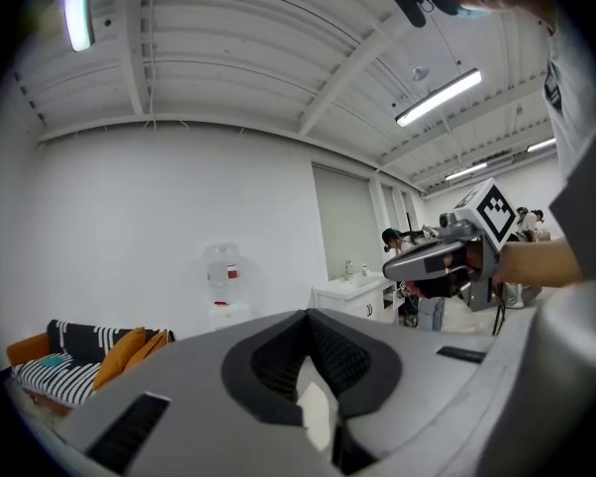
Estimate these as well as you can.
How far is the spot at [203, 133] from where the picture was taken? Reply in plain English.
Along the camera's viewing axis, the spot at [203, 133] is 1.29 m out.

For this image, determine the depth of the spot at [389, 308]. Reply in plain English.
The depth at the spot at [389, 308] is 1.53 m.

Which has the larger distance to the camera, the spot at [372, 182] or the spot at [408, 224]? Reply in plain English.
Given the spot at [372, 182] and the spot at [408, 224], the farther one from the lens is the spot at [408, 224].

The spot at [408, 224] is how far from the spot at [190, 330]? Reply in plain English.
The estimated distance from the spot at [408, 224] to the spot at [190, 330] is 4.44 m.

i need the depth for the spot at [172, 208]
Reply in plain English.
The depth at the spot at [172, 208] is 1.10 m.

